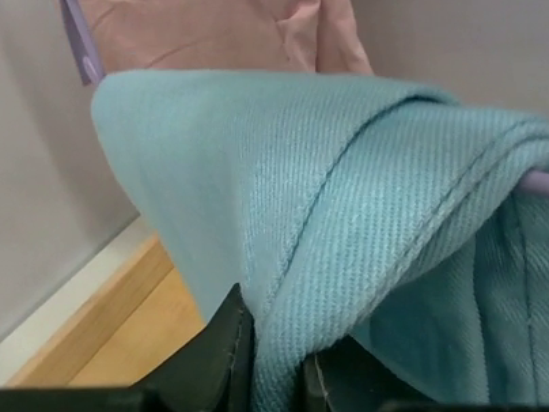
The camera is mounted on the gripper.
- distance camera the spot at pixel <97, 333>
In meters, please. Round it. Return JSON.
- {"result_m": 0.56}
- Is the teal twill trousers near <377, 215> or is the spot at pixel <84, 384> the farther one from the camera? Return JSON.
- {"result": "spot at pixel <84, 384>"}
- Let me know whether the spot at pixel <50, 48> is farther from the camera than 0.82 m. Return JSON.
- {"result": false}
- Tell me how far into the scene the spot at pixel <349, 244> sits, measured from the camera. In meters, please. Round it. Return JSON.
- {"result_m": 0.11}
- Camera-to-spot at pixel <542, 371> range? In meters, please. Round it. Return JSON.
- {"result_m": 0.13}
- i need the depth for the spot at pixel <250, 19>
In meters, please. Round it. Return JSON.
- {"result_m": 0.40}
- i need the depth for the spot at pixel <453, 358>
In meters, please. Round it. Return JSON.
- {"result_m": 0.14}
